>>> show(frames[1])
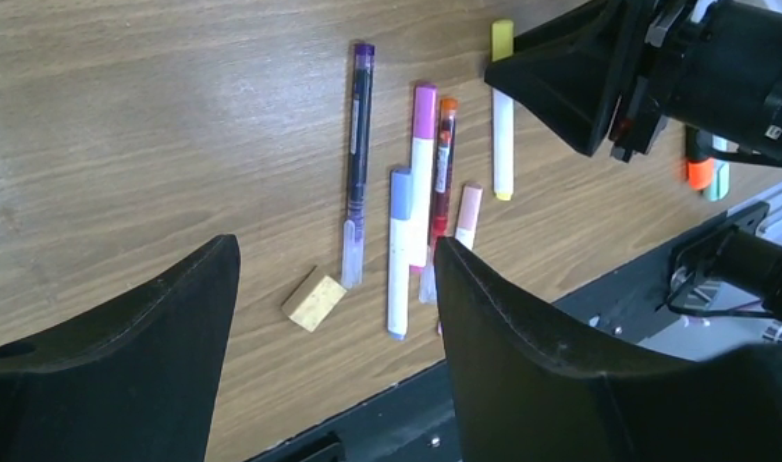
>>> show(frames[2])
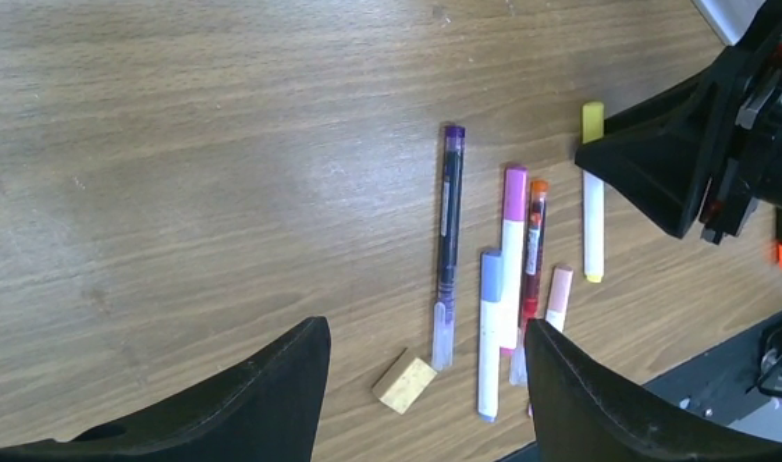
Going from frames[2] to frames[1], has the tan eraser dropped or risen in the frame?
Risen.
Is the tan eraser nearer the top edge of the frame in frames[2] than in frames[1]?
No.
